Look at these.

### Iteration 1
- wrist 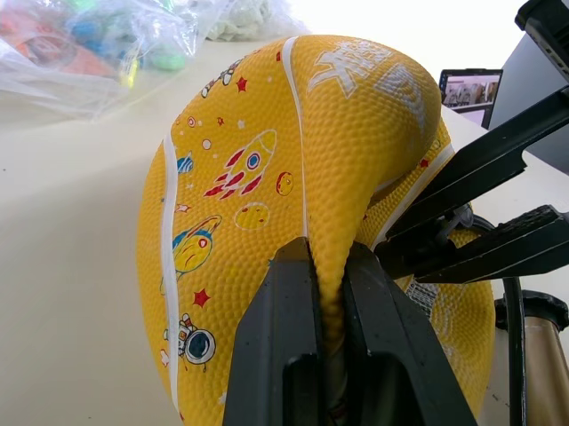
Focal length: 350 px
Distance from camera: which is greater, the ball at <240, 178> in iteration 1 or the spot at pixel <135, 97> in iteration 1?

The spot at pixel <135, 97> in iteration 1.


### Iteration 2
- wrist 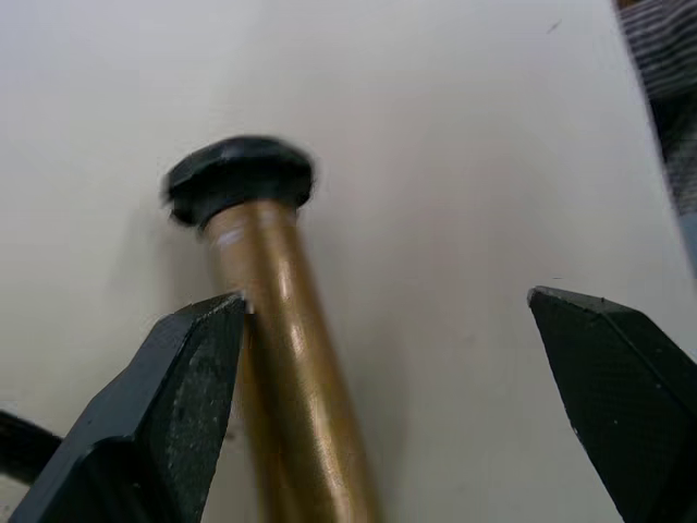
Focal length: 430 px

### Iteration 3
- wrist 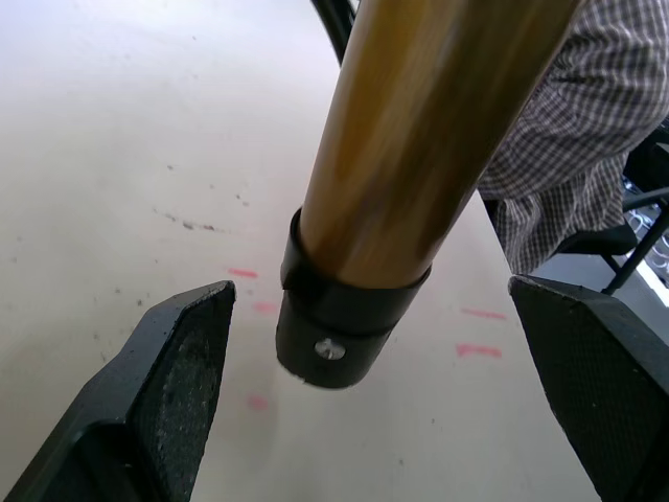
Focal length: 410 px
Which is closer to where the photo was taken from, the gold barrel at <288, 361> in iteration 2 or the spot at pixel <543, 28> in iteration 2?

The gold barrel at <288, 361> in iteration 2.


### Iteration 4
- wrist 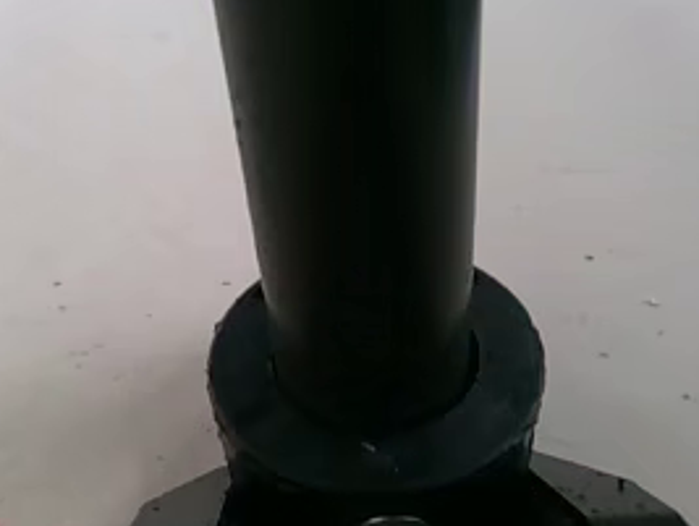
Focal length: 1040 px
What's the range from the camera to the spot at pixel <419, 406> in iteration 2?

128 mm.

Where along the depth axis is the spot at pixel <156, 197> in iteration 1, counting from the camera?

149 mm.

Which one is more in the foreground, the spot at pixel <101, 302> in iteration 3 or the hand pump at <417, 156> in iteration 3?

The hand pump at <417, 156> in iteration 3.

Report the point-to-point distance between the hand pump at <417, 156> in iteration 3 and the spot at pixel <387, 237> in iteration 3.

17 mm.

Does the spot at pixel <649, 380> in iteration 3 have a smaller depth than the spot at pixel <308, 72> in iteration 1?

Yes.

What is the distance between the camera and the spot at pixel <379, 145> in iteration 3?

70 mm.

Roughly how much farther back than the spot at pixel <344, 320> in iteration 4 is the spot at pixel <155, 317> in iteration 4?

49 mm.

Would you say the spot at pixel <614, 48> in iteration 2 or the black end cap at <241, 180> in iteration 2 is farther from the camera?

The spot at pixel <614, 48> in iteration 2.

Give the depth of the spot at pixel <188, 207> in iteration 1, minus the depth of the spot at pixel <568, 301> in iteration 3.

53 mm.

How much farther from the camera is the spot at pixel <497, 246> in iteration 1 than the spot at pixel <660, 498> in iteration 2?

57 mm.

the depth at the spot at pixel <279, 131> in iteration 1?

127 mm.

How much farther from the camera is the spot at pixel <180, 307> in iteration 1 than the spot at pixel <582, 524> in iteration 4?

22 mm.

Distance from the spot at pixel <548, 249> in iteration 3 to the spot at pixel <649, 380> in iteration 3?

801 mm.

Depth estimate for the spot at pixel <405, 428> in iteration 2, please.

125 mm.

